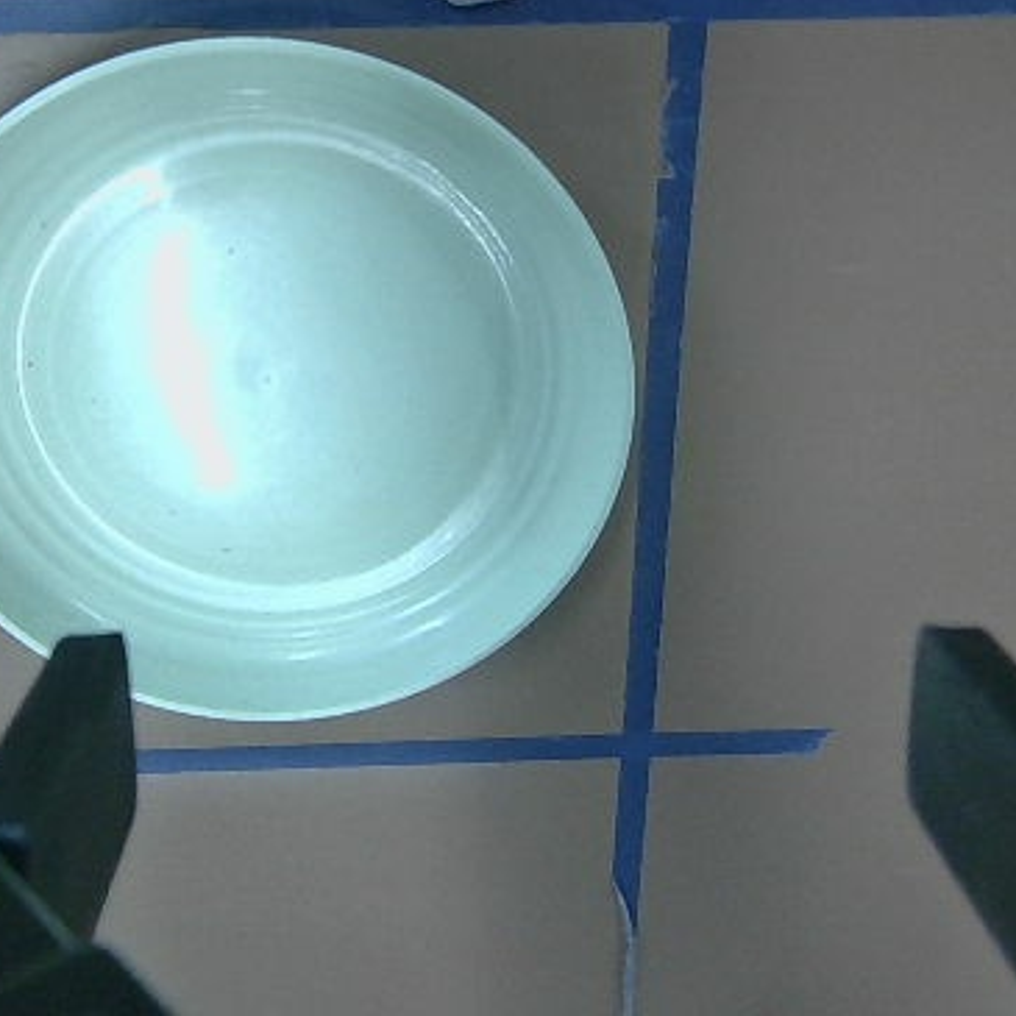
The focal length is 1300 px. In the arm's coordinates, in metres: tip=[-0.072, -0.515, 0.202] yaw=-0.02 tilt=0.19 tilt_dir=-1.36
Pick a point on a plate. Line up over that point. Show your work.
Plate: pixel (257, 346)
Where the gripper would land: (452, 212)
Error right in the picture ≈ -0.053 m
Error up in the picture ≈ -0.038 m
Picture right, in the arm's axes = (cos(yaw), sin(yaw)) = (cos(-0.02), sin(-0.02)) = (1.000, -0.020)
Picture up, in the arm's axes = (-sin(yaw), cos(yaw)) = (0.020, 1.000)
Move = error right × picture right + error up × picture up = -0.053 × (1.000, -0.020) + (-0.038) × (0.020, 1.000) = (-0.054, -0.037) m
Goal = tip + move = (-0.072, -0.515) + (-0.054, -0.037) = (-0.126, -0.552) m
Distance to move = √((-0.054)² + (-0.037)²) = 0.065 m
Lined up to begin with (within 0.02 m)? 0.065 ≥ 0.02, so no
